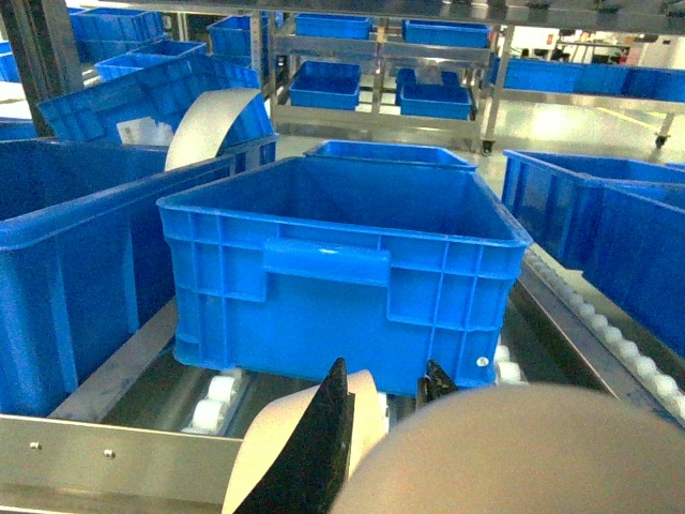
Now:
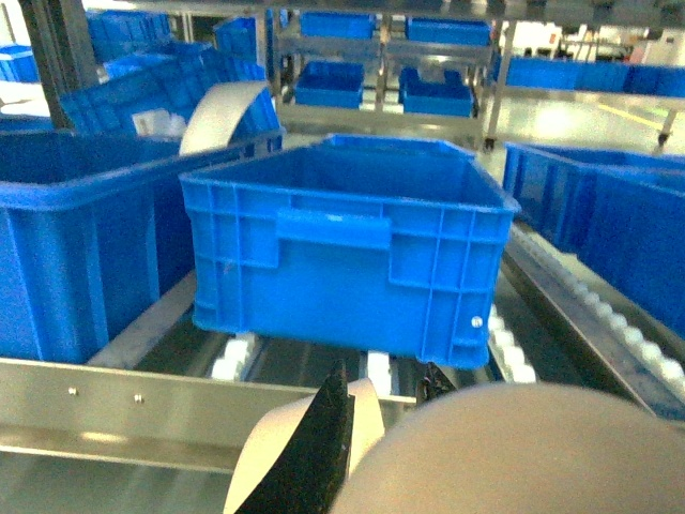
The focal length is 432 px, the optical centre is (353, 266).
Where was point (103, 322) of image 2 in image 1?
[71, 364]
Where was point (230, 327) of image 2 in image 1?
[214, 363]
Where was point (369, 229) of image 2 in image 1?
[366, 264]
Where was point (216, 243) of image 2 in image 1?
[198, 274]
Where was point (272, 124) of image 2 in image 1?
[265, 130]
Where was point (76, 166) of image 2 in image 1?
[56, 177]
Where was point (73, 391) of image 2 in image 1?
[35, 445]
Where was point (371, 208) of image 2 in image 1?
[368, 239]
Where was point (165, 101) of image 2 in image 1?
[151, 108]
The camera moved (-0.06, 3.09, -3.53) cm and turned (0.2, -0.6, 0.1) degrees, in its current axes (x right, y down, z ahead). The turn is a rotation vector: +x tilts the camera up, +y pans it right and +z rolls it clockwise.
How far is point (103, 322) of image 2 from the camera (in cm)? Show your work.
Match in image 1: (71, 364)
Lens distortion: small
Without the rotation = (71, 364) rotated by (-0.2, 0.6, -0.1) degrees = (77, 365)
Shift in y = 365 − 322 = 43 px
Pixels from centre = 365 − 266 = 99 px
Depth = (focal length × move down − pixels from centre × move ahead) / shift = (432 × 3.09 − 99 × (-3.53)) / 43 = (1334.88 − (-349.47)) / 43 = 1684.35 / 43 = 39.2 cm
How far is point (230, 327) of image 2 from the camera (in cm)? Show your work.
Match in image 1: (214, 363)
Lens distortion: small
Without the rotation = (214, 363) rotated by (-0.2, 0.6, -0.1) degrees = (219, 364)
Shift in y = 364 − 327 = 37 px
Pixels from centre = 364 − 266 = 98 px
Depth = (focal length × move down − pixels from centre × move ahead) / shift = (432 × 3.09 − 98 × (-3.53)) / 37 = (1334.88 − (-345.94)) / 37 = 1680.82 / 37 = 45.4 cm
